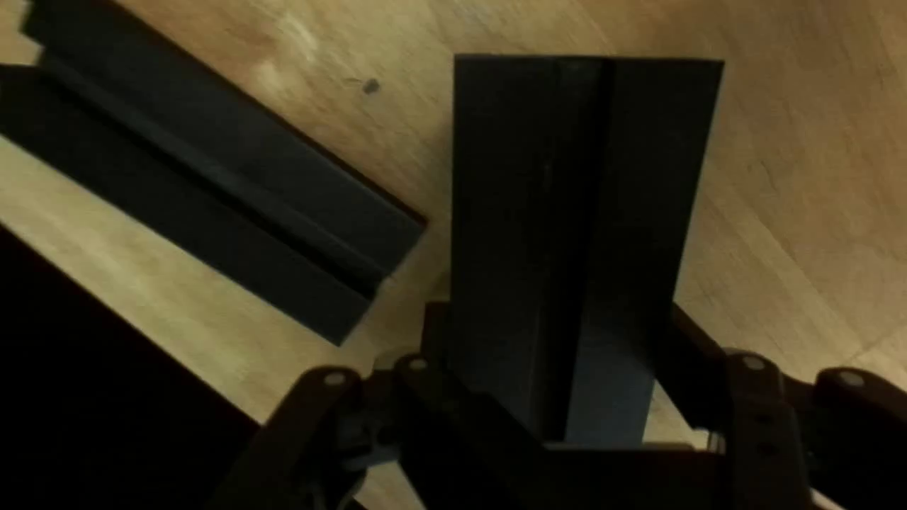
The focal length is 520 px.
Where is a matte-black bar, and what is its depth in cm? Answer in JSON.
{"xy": [61, 129], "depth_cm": 19.2}
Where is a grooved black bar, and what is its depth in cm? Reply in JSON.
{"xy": [581, 128], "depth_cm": 13.5}
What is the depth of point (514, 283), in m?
0.142
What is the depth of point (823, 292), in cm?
21.9
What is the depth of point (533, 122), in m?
0.127
